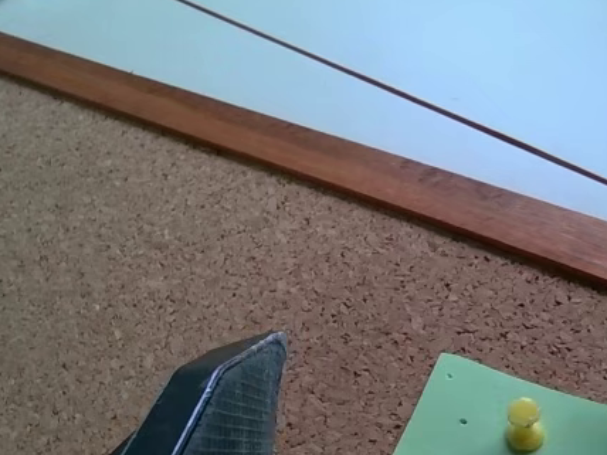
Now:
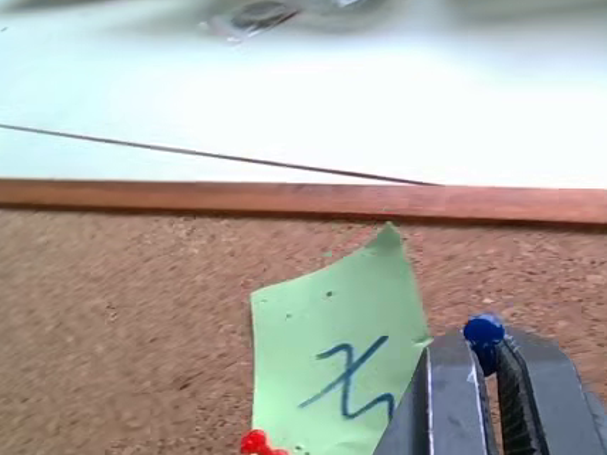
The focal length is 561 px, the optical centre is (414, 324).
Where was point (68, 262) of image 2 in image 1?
[132, 210]
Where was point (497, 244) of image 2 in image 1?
out of view
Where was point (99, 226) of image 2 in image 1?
[176, 161]
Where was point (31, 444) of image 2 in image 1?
out of view
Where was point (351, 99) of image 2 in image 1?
[517, 28]
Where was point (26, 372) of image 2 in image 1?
[62, 369]
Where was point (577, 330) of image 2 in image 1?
out of view
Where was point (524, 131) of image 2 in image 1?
out of view
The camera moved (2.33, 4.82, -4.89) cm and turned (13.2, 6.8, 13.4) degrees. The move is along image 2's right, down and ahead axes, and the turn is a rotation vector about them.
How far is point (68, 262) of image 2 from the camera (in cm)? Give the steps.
Same point in image 1: (132, 210)
Lens distortion: small
Corrected for the turn = (132, 210) rotated by (-13.2, -6.8, -13.4) degrees = (40, 417)
Disparity in y = 417 - 262 = 155 px
Pixels from centre = 417 - 324 = 93 px
Depth = (focal length * move down - pixels from centre * move ahead) / disparity = (561 * 4.82 - 93 * (-4.89)) / 155 = (2704.02 - (-454.77)) / 155 = 3158.79 / 155 = 20.4 cm
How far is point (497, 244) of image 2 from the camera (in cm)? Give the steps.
Same point in image 1: out of view, so can't triangulate
Estimated depth ~ 17.6 cm
